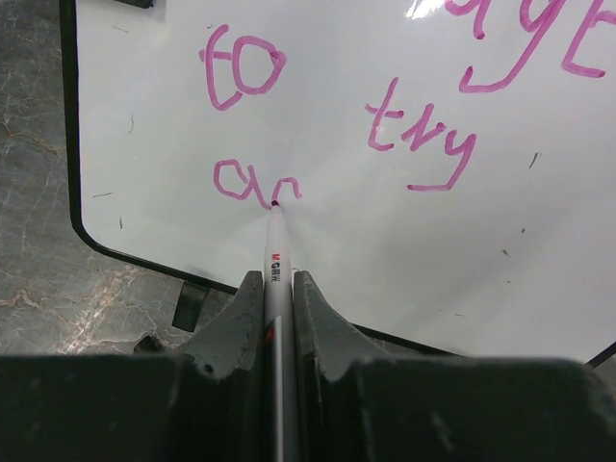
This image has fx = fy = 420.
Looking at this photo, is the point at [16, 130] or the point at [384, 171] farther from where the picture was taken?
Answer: point at [16, 130]
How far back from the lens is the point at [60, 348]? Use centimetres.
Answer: 22.8
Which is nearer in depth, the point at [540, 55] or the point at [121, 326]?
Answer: point at [540, 55]
